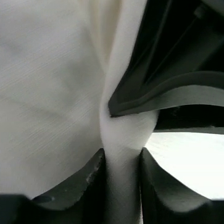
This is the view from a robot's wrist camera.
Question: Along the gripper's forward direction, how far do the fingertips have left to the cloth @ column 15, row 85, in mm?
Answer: 21 mm

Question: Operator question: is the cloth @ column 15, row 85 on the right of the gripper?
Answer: no

